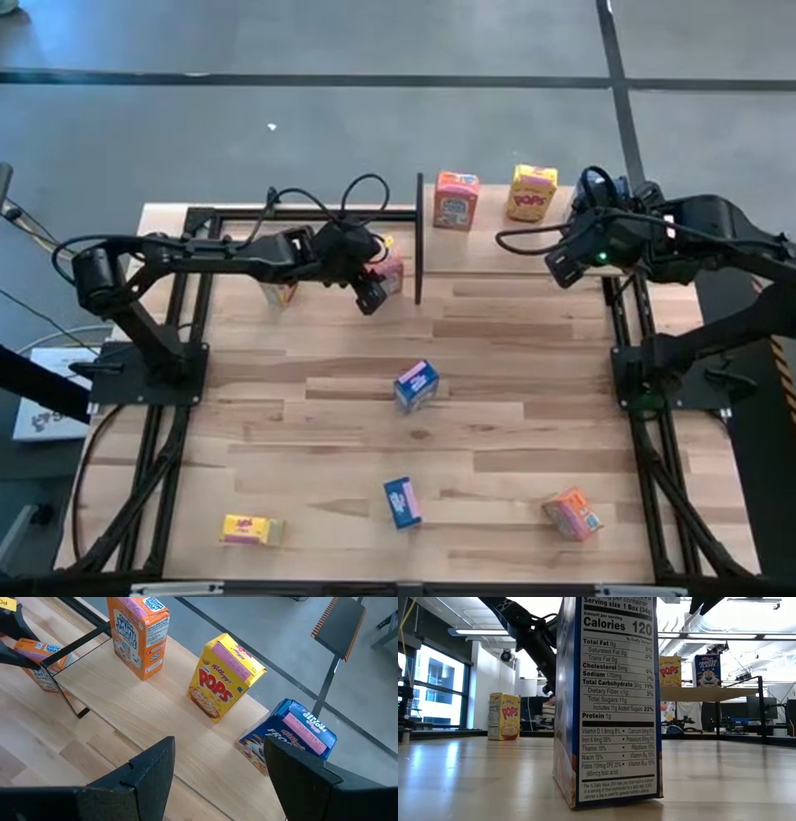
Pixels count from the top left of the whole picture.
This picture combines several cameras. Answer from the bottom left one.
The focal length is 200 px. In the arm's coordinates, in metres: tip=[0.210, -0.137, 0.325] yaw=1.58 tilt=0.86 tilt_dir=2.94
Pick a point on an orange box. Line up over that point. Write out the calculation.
Orange box: pixel (138, 634)
Where the gripper would land: (176, 785)
Gap right in the picture ≈ -0.071 m
Gap up in the picture ≈ 0.165 m
Picture right, in the arm's axes = (cos(yaw), sin(yaw)) = (cos(1.58), sin(1.58)) = (-0.009, 1.000)
Picture up, in the arm's axes = (-sin(yaw), cos(yaw)) = (-1.000, -0.009)
Move = gap right · picture right + gap up · picture up = -0.071 · (-0.009, 1.000) + 0.165 · (-1.000, -0.009) = (-0.164, -0.072) m
Goal = tip + move = (0.210, -0.137) + (-0.164, -0.072) = (0.046, -0.209) m
Distance to move = √((-0.164)² + (-0.072)²) = 0.179 m
Lined up before the move (within 0.02 m)? 0.179 ≥ 0.02, so no
